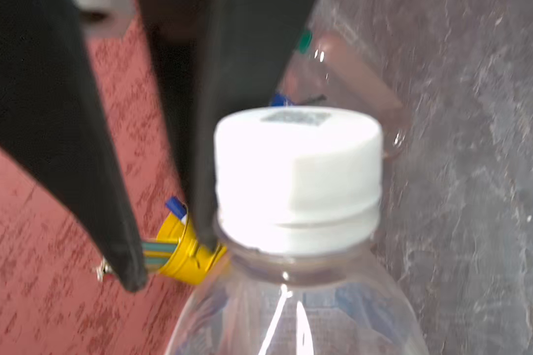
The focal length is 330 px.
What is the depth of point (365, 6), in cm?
55.5
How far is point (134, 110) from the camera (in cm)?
56.0
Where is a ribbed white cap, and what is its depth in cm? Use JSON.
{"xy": [297, 160], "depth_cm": 5.2}
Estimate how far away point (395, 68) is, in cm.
42.9
